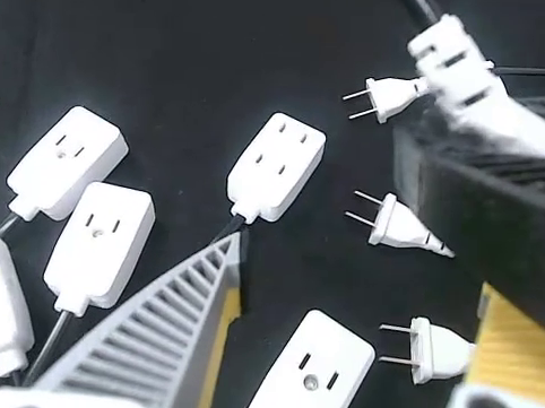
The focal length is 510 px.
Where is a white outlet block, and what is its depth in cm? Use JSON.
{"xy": [306, 392], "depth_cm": 19.2}
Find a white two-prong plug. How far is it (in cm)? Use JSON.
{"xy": [442, 353], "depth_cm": 21.5}
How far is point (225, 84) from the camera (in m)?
0.303
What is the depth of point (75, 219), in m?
0.225
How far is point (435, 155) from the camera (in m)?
0.105
